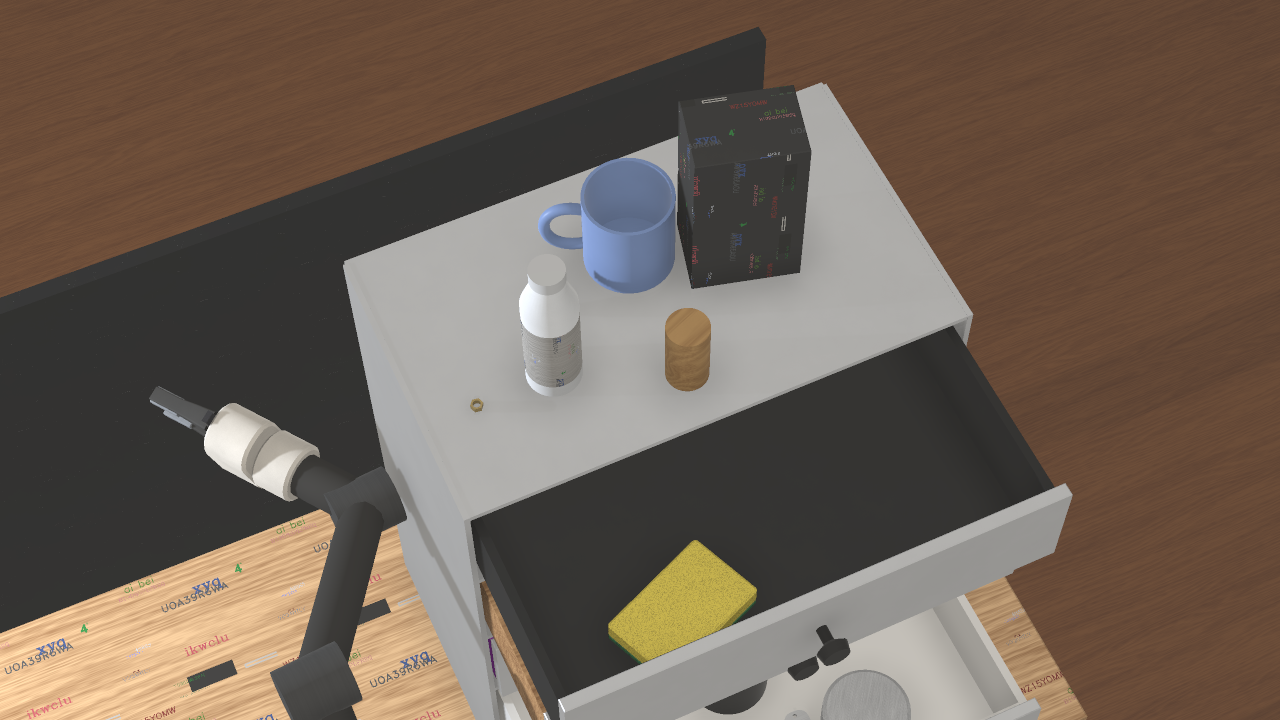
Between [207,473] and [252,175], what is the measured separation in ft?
3.81

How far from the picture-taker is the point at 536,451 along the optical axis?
1.88 m

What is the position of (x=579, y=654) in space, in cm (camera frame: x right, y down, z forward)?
(-5.0, 24.3, 190.4)

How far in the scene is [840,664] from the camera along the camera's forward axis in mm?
2266

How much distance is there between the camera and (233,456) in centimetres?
215.2

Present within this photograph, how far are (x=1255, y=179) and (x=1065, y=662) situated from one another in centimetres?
96.4

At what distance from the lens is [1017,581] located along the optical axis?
3.48 meters

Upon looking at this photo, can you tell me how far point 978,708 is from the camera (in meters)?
2.24

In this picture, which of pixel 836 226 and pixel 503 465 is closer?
pixel 503 465

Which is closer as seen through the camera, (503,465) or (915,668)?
(503,465)

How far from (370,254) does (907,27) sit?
223.0 cm

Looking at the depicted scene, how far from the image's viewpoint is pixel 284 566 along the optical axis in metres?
2.46

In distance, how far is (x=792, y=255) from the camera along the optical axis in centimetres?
194.1

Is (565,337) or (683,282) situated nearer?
(565,337)

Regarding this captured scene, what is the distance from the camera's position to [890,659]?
2268 millimetres

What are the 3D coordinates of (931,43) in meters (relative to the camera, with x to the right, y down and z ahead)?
(0.508, -0.551, 4.020)

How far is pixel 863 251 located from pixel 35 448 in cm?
110.4
